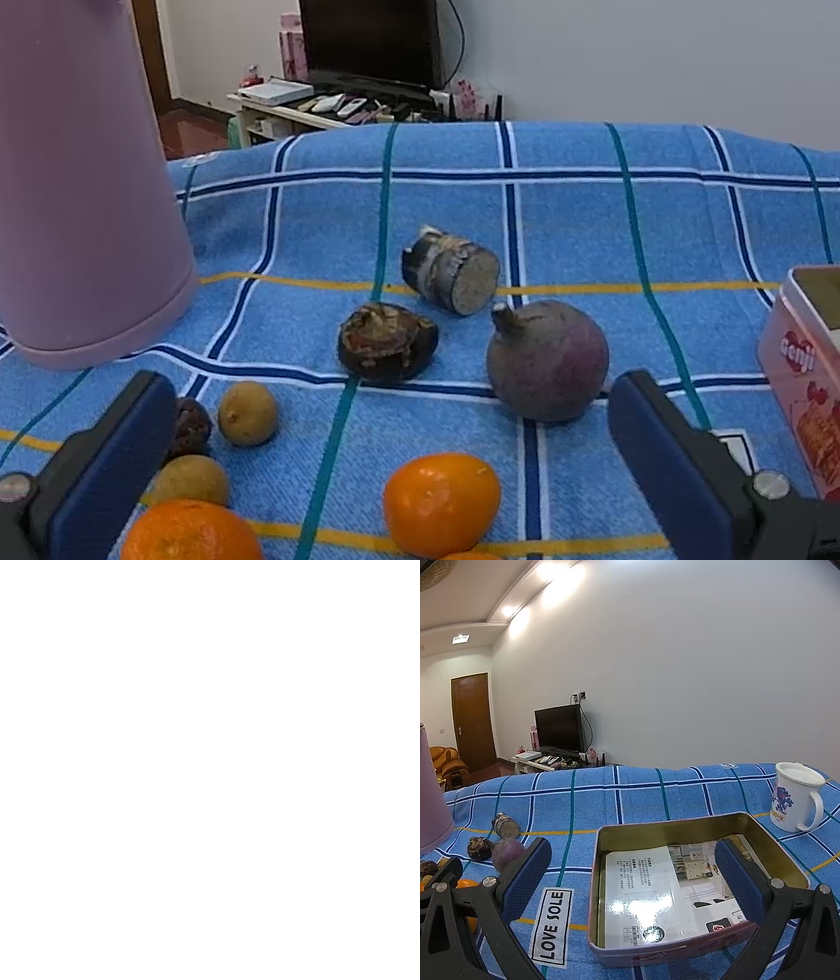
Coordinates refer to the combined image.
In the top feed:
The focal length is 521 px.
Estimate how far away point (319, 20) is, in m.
2.045
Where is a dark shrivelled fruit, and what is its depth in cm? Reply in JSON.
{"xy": [386, 340], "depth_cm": 22.4}
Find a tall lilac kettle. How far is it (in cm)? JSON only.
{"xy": [53, 148], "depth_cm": 21.0}
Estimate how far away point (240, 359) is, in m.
0.248
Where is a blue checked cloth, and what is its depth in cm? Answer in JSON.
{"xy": [575, 199], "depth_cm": 31.2}
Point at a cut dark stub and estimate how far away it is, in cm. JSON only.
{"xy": [450, 269], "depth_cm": 26.1}
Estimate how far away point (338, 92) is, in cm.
210.8
